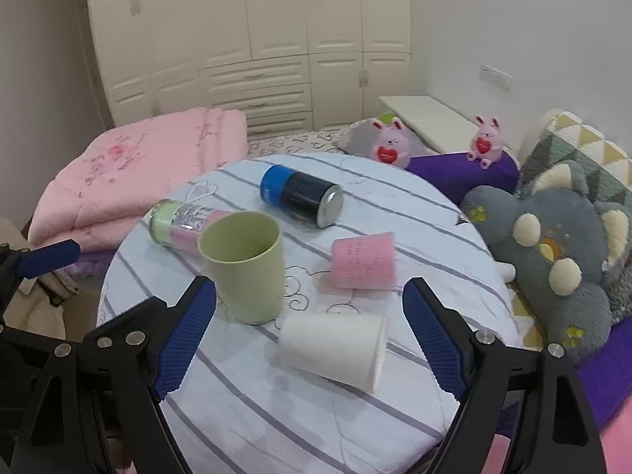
Query: Which of the two, the white paper cup at (344,348) or the pink quilt at (133,165), is further from the camera?
Result: The pink quilt
Query: Would a ruler show the pink cup at (364,262) as wider than 4 cm?
Result: Yes
Query: Along the viewing direction, how far away is the green cup at (240,247)? Use cm.
Result: Approx. 29 cm
